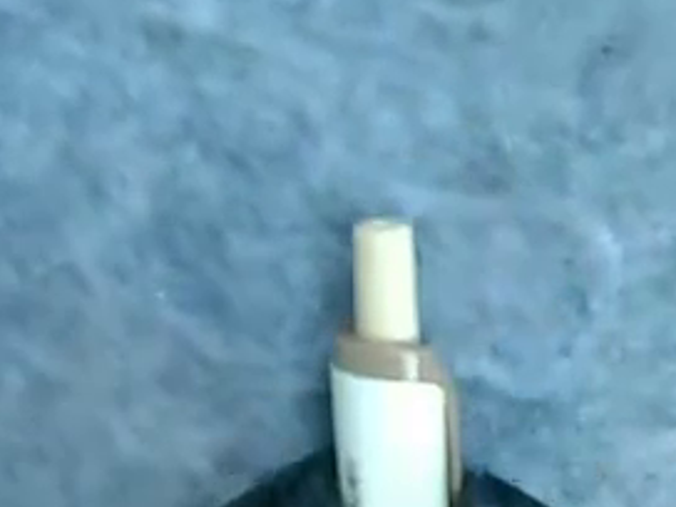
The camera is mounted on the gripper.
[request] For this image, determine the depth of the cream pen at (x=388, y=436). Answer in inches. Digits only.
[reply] 4.2
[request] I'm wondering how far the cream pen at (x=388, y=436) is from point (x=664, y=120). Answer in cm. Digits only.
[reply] 3.9
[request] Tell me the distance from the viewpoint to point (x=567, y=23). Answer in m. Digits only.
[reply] 0.097
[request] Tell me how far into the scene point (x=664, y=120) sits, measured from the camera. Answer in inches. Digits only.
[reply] 3.9
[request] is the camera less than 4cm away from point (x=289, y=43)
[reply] No
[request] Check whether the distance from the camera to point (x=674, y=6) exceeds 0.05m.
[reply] Yes
